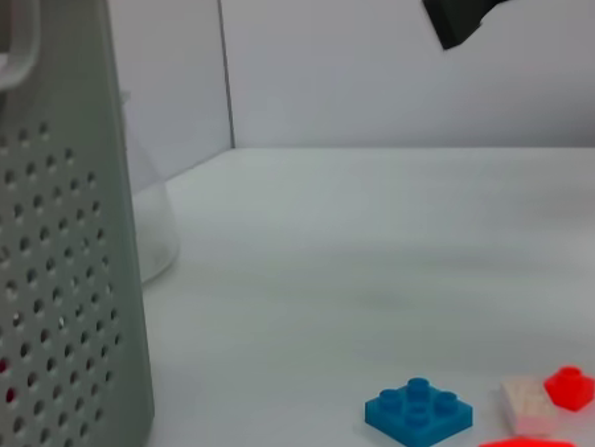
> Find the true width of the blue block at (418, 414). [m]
Around 0.033 m.
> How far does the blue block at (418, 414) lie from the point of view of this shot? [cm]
Around 32.2 cm.
